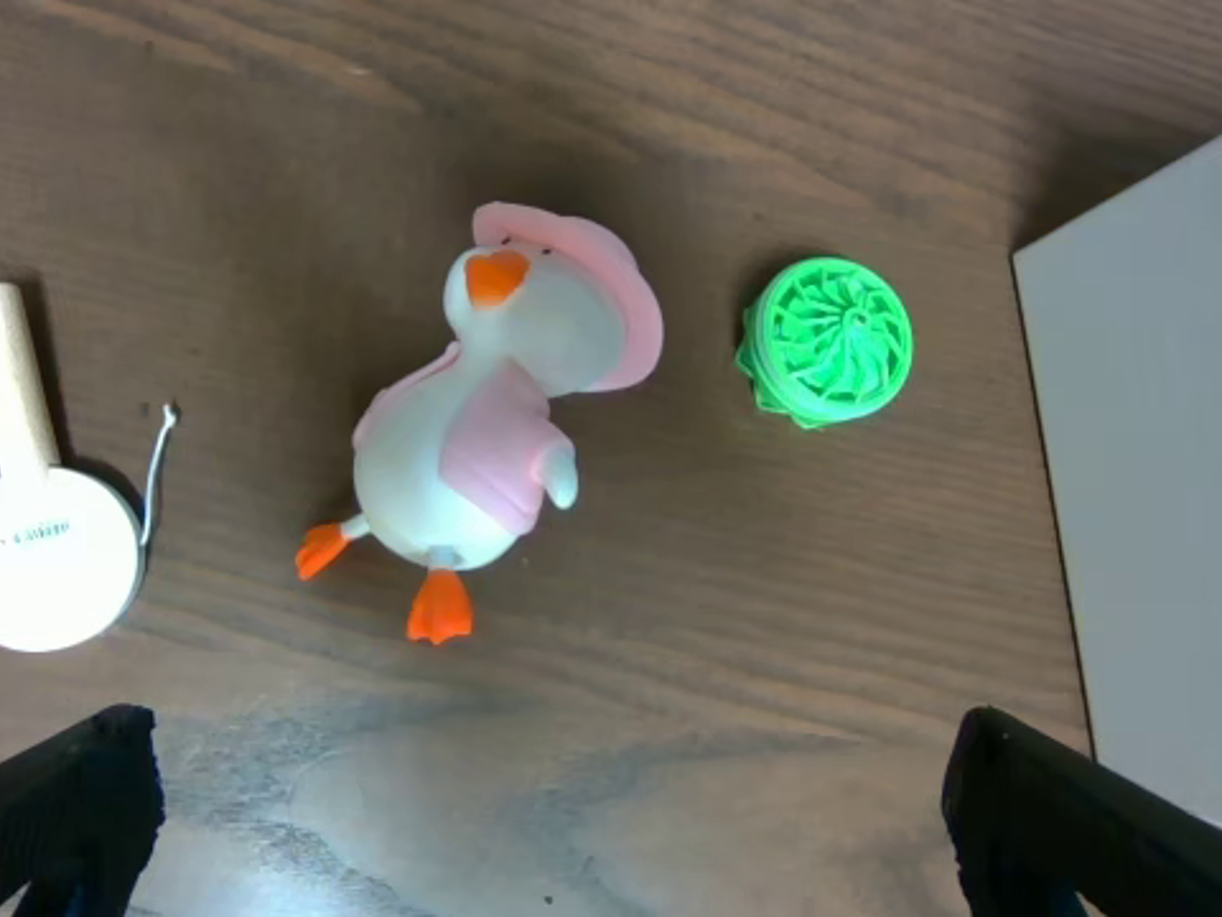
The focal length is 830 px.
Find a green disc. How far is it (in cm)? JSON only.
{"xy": [826, 352], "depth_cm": 25.4}
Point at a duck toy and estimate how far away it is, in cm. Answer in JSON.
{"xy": [464, 457], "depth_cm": 20.8}
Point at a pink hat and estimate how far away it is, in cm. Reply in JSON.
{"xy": [502, 220], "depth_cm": 22.9}
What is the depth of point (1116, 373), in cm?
25.5
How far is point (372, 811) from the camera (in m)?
0.24
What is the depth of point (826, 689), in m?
0.26
